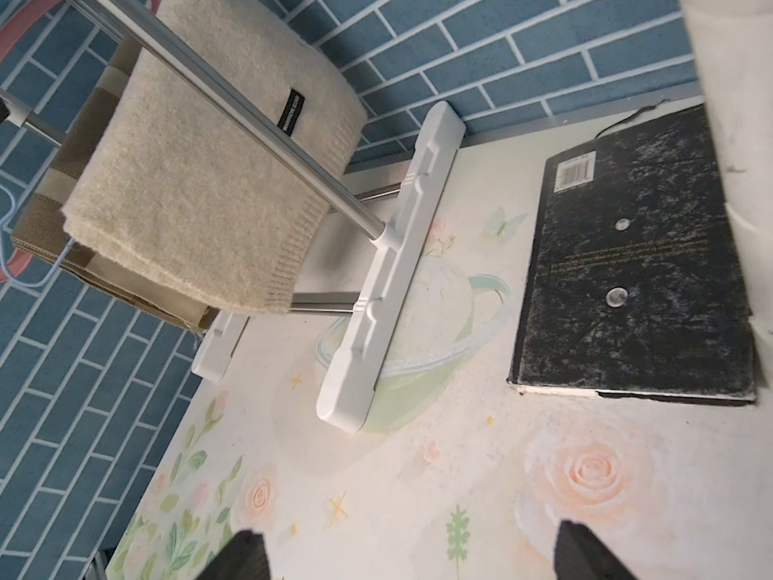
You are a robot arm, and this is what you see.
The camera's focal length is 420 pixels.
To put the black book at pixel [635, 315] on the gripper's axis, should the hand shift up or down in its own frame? Down.
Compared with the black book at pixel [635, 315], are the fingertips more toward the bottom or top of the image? Bottom.
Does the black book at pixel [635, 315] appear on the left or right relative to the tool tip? Right.
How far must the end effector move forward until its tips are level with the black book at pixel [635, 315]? Approx. 19.4 cm.
